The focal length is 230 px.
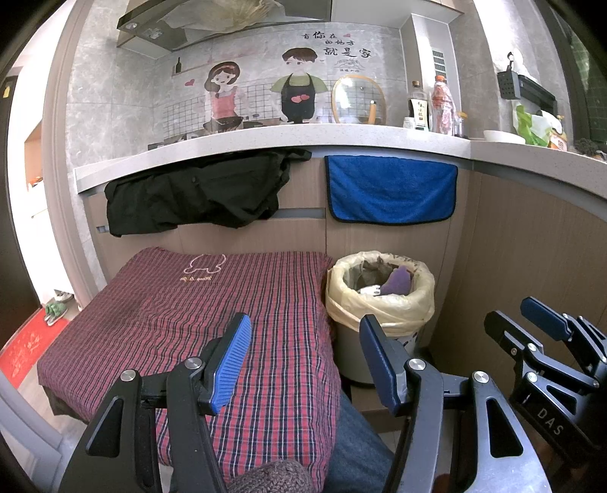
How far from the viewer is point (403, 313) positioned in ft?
1.343

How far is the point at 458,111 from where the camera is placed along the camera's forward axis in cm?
65.0

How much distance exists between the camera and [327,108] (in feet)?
3.060

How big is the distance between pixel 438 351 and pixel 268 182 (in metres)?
0.777

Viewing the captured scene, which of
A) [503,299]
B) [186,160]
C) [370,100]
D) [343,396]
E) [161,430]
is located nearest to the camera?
[161,430]

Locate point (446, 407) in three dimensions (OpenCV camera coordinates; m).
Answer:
(0.053, 0.056, 0.061)

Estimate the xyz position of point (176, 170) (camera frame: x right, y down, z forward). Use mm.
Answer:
(-357, -239, 545)

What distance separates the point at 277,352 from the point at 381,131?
1.655 feet

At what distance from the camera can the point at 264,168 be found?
20.37 inches

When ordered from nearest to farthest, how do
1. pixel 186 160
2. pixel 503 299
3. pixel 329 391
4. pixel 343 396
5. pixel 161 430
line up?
pixel 161 430 < pixel 329 391 < pixel 343 396 < pixel 503 299 < pixel 186 160

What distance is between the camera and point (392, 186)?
1.738 feet

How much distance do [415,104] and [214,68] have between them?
3.232 ft

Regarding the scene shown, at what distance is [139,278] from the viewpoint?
1.701 ft

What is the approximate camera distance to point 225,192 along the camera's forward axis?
530mm

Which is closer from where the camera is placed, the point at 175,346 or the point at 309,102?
the point at 175,346

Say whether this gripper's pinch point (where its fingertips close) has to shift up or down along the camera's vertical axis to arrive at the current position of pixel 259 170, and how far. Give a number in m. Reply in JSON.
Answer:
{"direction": "up", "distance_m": 0.238}

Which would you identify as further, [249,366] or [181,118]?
[181,118]

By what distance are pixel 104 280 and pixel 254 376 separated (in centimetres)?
92.4

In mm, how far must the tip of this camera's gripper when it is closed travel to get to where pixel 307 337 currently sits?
239

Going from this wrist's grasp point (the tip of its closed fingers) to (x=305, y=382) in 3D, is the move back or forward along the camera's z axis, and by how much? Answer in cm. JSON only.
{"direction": "forward", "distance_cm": 14.4}

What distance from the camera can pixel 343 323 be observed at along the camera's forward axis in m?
0.447

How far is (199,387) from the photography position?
0.213ft

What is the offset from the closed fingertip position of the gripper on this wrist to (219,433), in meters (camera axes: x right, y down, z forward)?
(-0.097, 0.170, 0.067)

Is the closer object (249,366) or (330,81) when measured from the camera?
(249,366)

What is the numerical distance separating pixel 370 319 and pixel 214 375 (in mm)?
75

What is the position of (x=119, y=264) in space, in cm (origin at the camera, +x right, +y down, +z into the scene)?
(-72.2, 3.1, 70.0)

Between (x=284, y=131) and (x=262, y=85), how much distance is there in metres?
0.698
